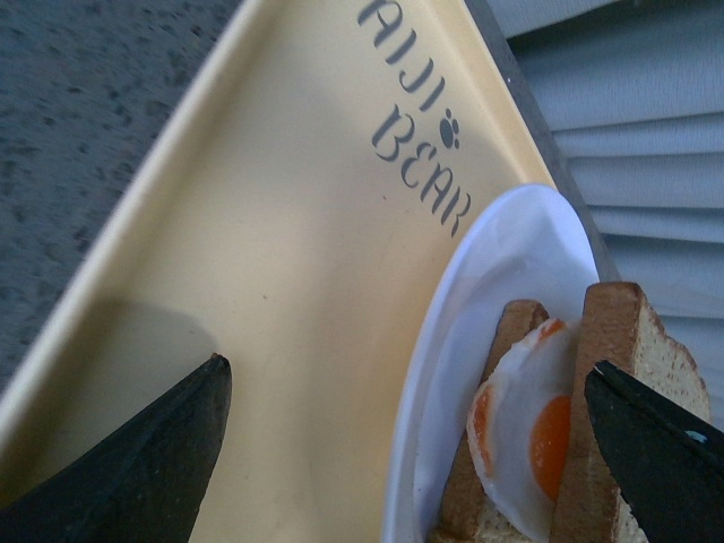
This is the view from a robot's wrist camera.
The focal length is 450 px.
Question: What lateral offset separates the white-and-orange fried egg @ (518, 417) from the gripper's fingertips, in inches?
Answer: 1.9 inches to the right.

Question: What lateral offset separates the round white shallow plate @ (526, 249) from the gripper's fingertips, in inches?
Answer: 2.3 inches to the right.

Question: How much more must the gripper move forward for its fingers to be level with the round white shallow plate @ (526, 249), in inches?
Answer: 3.6 inches.

Question: Suppose you drive the end effector forward by 2 inches. Would you still come up short of the white-and-orange fried egg @ (518, 417)?
Answer: No.

Question: Vertical offset of the white-and-orange fried egg @ (518, 417) w.r.t. gripper axis, tool frame. Measure in inches.
Answer: 2.2 inches down.

